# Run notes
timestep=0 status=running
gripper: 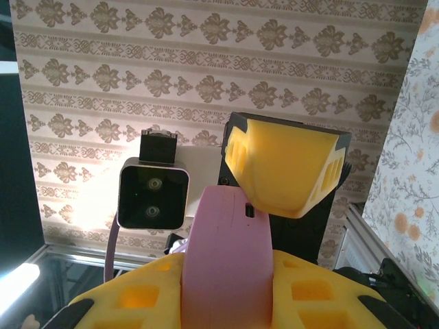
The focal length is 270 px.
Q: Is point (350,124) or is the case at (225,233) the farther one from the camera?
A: point (350,124)
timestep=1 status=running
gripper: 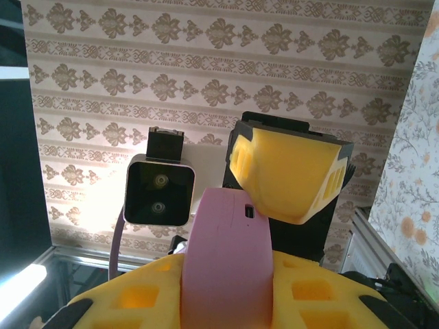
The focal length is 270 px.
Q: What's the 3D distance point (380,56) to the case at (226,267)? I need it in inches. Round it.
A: 29
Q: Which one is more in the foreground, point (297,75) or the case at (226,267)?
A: case at (226,267)
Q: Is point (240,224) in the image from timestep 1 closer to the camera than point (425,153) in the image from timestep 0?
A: Yes
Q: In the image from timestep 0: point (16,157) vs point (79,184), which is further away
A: point (16,157)
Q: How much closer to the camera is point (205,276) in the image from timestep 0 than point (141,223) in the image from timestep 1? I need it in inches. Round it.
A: 4
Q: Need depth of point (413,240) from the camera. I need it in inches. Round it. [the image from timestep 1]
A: 20
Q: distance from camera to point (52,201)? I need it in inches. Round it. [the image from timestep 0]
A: 33
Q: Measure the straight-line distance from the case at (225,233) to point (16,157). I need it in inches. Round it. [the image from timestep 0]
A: 71
